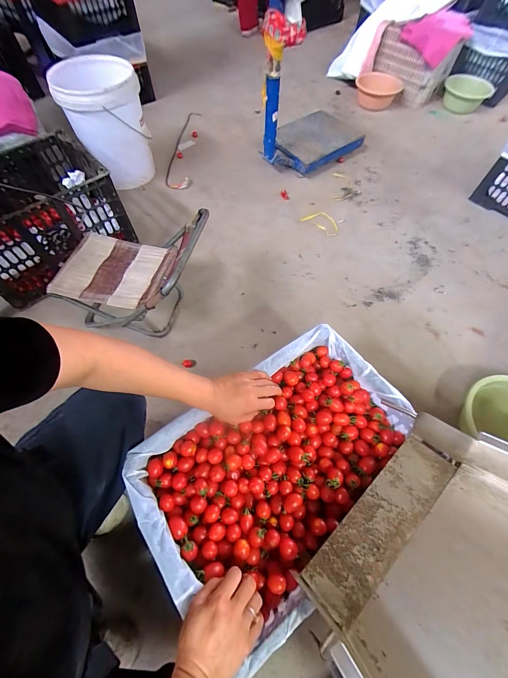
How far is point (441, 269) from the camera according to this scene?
1079 mm

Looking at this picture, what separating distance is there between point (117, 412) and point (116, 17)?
1.74 m

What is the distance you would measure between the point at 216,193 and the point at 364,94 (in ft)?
3.73

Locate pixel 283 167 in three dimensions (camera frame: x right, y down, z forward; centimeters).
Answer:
(13.8, -78.9, 131.9)

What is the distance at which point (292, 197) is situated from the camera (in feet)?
4.15

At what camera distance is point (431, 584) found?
1.235 feet

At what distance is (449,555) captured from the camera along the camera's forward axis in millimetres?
392

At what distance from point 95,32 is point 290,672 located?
2.25m

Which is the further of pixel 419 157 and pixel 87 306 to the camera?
pixel 419 157

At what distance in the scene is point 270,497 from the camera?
1.714 feet

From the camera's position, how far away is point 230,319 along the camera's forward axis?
973 millimetres

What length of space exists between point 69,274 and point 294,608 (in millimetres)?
893

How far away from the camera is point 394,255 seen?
111.5 cm

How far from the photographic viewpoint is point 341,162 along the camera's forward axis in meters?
1.40

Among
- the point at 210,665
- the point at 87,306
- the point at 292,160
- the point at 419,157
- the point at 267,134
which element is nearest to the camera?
the point at 210,665

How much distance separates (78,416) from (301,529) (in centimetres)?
42.4

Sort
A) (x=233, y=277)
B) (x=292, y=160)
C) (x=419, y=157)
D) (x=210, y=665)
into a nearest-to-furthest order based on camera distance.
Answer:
(x=210, y=665) < (x=233, y=277) < (x=292, y=160) < (x=419, y=157)

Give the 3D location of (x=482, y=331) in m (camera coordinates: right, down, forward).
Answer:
(0.759, -0.026, 0.952)

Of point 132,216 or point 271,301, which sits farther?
point 132,216

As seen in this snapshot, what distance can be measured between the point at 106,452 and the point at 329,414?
0.41 meters

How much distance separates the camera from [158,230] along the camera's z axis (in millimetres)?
1138

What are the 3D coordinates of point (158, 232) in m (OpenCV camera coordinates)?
(-0.381, -0.423, 1.140)

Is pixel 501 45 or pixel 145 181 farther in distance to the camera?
pixel 501 45
